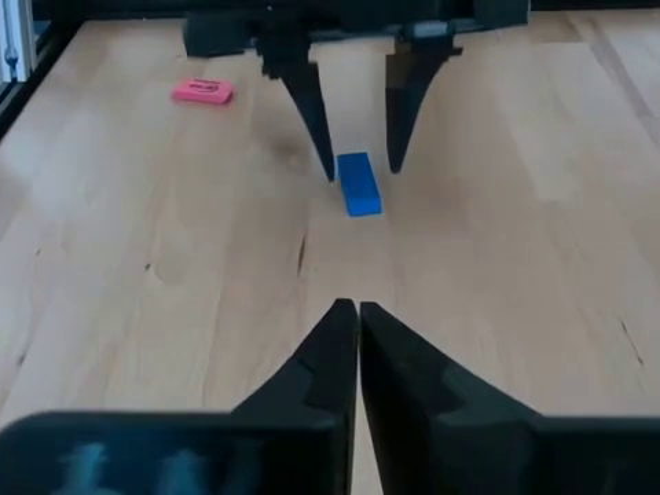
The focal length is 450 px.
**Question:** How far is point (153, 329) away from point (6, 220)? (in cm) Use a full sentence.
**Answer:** In the real scene, point (153, 329) and point (6, 220) are separated by 13.8cm, point to point.

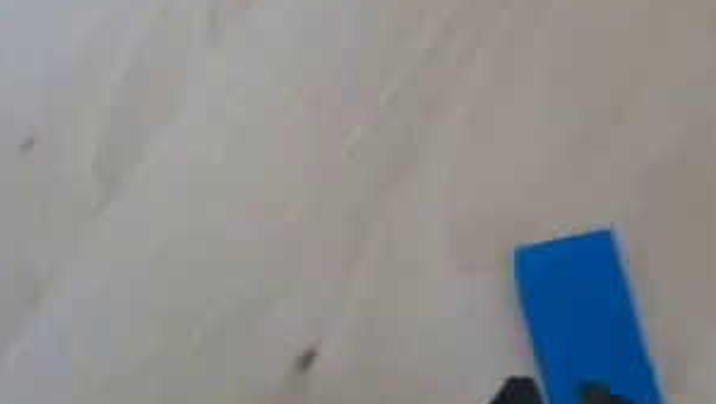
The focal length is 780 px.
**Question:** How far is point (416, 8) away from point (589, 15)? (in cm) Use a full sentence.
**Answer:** In the real scene, point (416, 8) and point (589, 15) are separated by 3.7cm, point to point.

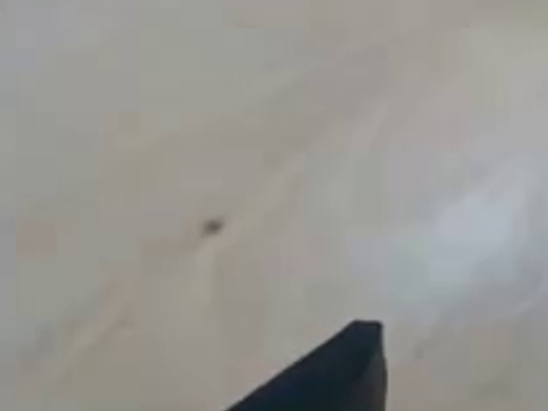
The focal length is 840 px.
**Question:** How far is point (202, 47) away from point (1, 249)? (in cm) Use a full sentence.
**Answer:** In the real scene, point (202, 47) and point (1, 249) are separated by 6.1cm, point to point.

